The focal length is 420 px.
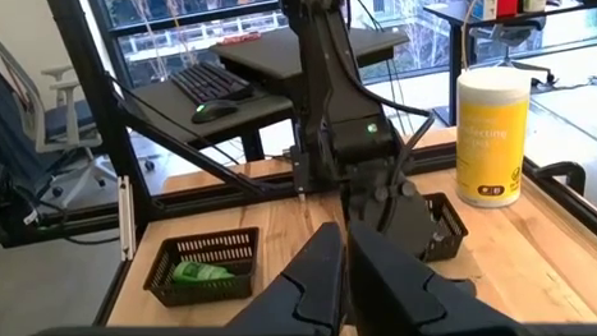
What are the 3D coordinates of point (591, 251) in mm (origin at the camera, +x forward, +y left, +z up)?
(567, -412, -117)

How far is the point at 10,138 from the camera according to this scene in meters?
2.760

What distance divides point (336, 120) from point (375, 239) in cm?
34.0

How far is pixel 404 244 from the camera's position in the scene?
0.347 metres

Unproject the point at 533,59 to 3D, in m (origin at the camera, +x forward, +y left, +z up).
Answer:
(3.683, -2.143, 0.990)

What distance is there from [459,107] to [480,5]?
1.875 meters

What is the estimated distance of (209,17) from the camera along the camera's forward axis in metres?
3.559

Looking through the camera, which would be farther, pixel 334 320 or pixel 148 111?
pixel 148 111

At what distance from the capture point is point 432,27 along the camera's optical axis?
3.631m

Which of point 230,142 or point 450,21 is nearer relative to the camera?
point 230,142

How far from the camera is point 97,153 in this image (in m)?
3.006

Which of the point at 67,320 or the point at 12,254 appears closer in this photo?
the point at 67,320

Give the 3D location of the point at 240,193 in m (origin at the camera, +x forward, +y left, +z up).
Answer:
(0.834, 0.114, -0.051)

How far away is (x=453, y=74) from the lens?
2769mm

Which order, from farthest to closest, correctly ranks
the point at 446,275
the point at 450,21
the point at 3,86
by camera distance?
the point at 3,86
the point at 450,21
the point at 446,275

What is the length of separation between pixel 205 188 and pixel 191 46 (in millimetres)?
3075

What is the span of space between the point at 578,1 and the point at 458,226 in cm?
231.2

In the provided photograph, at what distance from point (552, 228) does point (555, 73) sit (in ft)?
11.279

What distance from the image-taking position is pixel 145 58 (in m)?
3.664

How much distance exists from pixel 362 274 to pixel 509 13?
256.6 centimetres

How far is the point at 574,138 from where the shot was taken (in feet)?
8.305

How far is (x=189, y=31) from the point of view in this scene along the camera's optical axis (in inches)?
141.54

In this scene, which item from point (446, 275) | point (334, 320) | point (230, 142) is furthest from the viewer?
point (230, 142)
